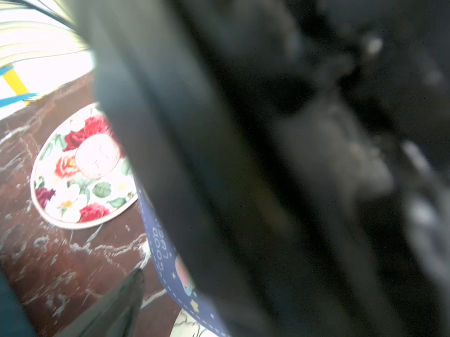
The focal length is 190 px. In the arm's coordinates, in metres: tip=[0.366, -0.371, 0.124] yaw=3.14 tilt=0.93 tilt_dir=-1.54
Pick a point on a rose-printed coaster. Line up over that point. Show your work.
Rose-printed coaster: pixel (83, 187)
Where the gripper would land: (242, 270)
Error right in the image: about -0.199 m
Error up in the image: about 0.087 m
Image right, in the arm's axes = (cos(yaw), sin(yaw)) = (cos(3.14), sin(3.14)) = (-1.000, 0.002)
Image up, in the arm's axes = (-sin(yaw), cos(yaw)) = (-0.002, -1.000)
Move = error right * image right + error up * image up = -0.199 * (-1.000, 0.002) + 0.087 * (-0.002, -1.000) = (0.199, -0.087) m
Target = tip + move = (0.366, -0.371) + (0.199, -0.087) = (0.565, -0.458) m
Distance to move = sqrt(0.199^2 + (-0.087)^2) = 0.217 m
Already lined up (within 0.02 m)? 0.217 >= 0.02, so no
